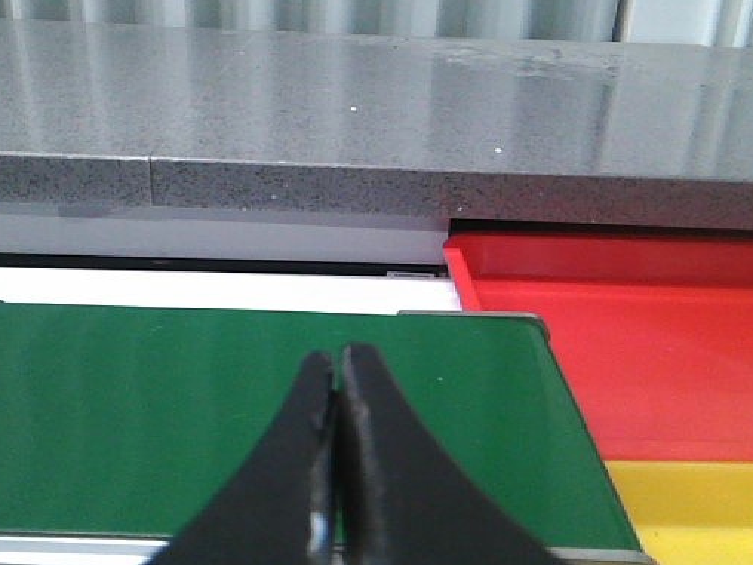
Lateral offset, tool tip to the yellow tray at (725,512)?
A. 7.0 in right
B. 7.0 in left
A.
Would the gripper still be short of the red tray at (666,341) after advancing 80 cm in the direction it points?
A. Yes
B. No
B.
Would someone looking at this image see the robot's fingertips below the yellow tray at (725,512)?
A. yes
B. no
B.
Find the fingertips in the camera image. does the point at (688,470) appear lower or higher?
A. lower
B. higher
A.
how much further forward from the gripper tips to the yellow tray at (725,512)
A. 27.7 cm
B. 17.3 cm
B.
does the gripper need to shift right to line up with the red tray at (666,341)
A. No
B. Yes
B.
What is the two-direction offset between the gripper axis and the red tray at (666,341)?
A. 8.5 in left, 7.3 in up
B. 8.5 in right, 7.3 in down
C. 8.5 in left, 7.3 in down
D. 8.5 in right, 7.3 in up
B.
